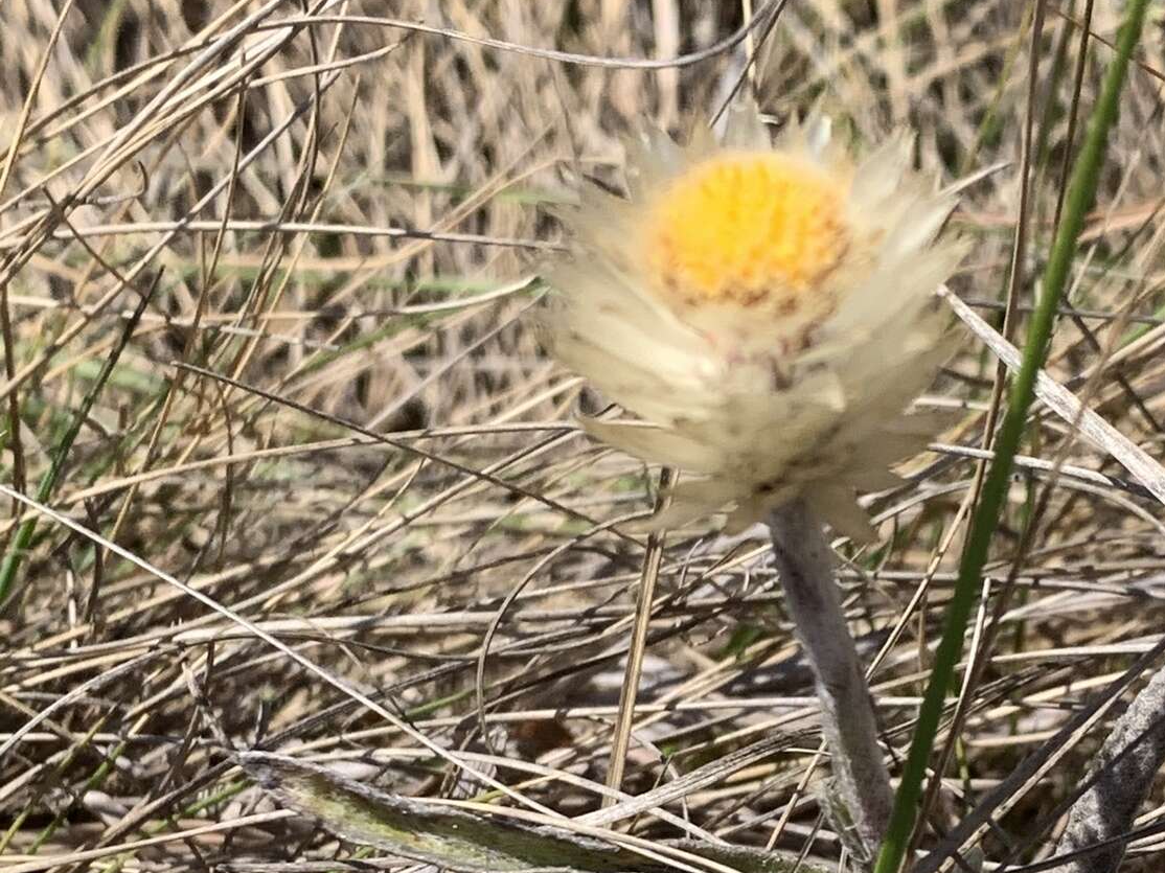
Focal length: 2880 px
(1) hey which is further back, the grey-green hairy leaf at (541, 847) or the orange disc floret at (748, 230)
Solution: The grey-green hairy leaf sits farther back.
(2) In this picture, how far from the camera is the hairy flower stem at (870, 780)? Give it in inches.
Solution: Its depth is about 8.2 in.
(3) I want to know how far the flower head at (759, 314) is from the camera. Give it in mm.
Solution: The flower head at (759, 314) sits about 179 mm away.
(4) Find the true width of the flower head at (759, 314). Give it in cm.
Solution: I'd estimate 2.6 cm.
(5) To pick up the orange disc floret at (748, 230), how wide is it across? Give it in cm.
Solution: 1.3 cm wide.
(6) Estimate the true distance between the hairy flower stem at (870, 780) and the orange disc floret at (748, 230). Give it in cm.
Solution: Roughly 4.5 cm.
